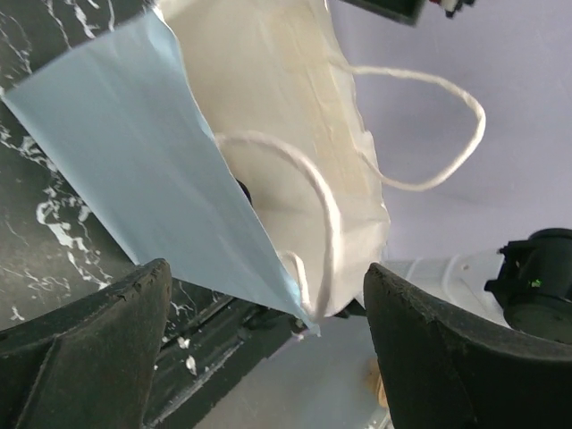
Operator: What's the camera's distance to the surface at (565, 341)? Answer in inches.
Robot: Looks like 12.8 inches.
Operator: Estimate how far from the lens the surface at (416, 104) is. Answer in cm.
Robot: It's 68.2 centimeters away.
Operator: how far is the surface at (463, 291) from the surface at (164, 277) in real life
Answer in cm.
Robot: 34.2 centimeters
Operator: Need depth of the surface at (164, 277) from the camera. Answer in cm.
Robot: Its depth is about 13.5 centimeters.
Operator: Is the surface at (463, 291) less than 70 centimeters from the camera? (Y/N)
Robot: Y
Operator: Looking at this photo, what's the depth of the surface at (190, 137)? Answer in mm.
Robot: About 204 millimeters.
